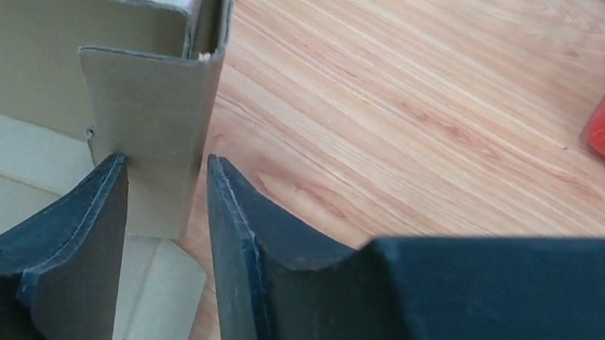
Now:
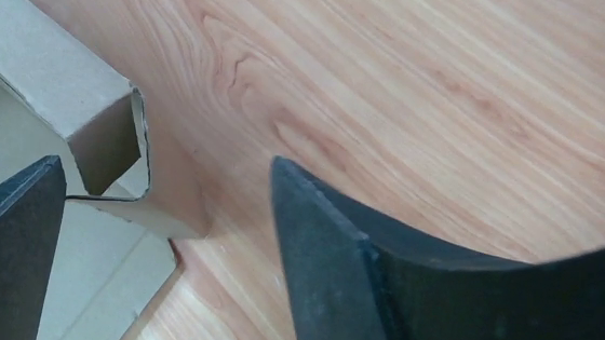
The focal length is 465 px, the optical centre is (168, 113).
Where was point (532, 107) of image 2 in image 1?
[493, 128]
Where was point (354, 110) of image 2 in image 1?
[336, 151]
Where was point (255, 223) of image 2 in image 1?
hidden
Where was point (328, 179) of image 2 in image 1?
[329, 230]
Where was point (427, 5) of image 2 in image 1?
[375, 41]
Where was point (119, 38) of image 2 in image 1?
hidden
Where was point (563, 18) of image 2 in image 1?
[490, 46]
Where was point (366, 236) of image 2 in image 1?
on the gripper
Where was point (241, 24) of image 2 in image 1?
hidden
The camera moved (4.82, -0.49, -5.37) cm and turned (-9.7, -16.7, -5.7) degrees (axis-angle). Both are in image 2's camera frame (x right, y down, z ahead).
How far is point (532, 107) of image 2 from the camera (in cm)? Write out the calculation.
Match in image 1: (493, 128)
Lens distortion: small
Without the rotation = (493, 128) rotated by (9.7, 16.7, 5.7) degrees = (757, 92)
Shift in x = 757 − 532 = 225 px
Pixels from centre = 757 − 168 = 589 px
Depth = (focal length × move right − pixels from centre × move ahead) ÷ shift = (465 × 4.82 − 589 × (-5.37)) ÷ 225 = (2241.3 − (-3162.93)) ÷ 225 = 5404.23 ÷ 225 = 24.0 cm
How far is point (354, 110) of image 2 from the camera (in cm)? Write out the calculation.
Match in image 1: (336, 151)
Lens distortion: small
Without the rotation = (336, 151) rotated by (9.7, 16.7, 5.7) degrees = (510, 98)
Shift in x = 510 − 354 = 156 px
Pixels from centre = 510 − 168 = 342 px
Depth = (focal length × move right − pixels from centre × move ahead) ÷ shift = (465 × 4.82 − 342 × (-5.37)) ÷ 156 = (2241.3 − (-1836.54)) ÷ 156 = 4077.84 ÷ 156 = 26.1 cm
